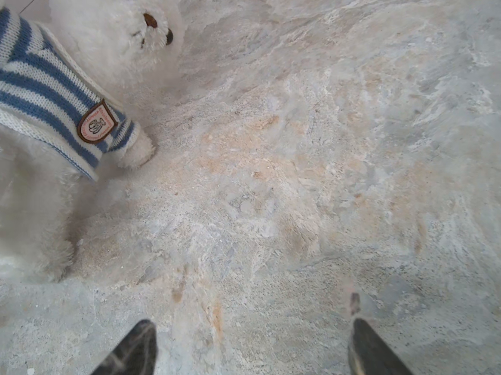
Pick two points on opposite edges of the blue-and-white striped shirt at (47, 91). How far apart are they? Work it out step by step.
Physical span ≈ 6.9 cm
Opposite edges: (23, 135), (67, 57)
Span in the image = √((67 - 23)² + (135 - 57)²) = 90 px
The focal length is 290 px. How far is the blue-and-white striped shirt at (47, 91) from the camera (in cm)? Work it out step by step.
Depth = focal length · physical span / span in the image = 290 · 6.9 / 90 = 22.2 cm
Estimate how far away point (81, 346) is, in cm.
25.6
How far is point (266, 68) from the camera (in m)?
0.352
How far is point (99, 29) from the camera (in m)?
0.263
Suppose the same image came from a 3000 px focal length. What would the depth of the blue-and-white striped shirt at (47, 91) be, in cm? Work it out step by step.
Depth = focal length · physical span / span in the image = 3000 · 6.9 / 90 = 230.0 cm
